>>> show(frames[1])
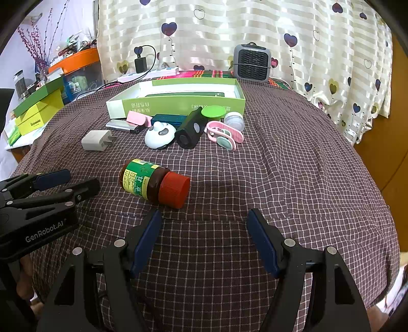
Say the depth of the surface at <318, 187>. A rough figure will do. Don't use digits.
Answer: One hundred thirty-nine millimetres.
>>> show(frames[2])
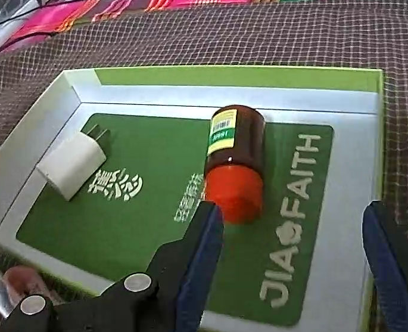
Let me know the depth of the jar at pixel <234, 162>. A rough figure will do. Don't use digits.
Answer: One hundred seventy-one millimetres.
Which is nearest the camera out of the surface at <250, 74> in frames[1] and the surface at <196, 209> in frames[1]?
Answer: The surface at <196, 209> in frames[1].
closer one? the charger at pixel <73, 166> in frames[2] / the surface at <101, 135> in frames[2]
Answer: The charger at pixel <73, 166> in frames[2].
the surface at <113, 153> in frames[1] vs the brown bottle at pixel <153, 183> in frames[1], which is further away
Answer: The surface at <113, 153> in frames[1].
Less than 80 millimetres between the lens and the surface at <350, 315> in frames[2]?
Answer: No.
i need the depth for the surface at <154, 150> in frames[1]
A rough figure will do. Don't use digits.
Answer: One hundred eighty-four millimetres.
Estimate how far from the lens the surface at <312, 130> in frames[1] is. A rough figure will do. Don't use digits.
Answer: Two hundred seventeen millimetres.
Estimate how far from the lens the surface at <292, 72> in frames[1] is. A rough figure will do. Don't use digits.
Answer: Four hundred eighty-five millimetres.
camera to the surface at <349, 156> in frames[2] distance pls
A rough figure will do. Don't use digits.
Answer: One hundred eighty-seven millimetres.
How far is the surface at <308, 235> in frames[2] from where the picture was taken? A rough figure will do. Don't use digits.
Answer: One hundred sixty-nine millimetres.
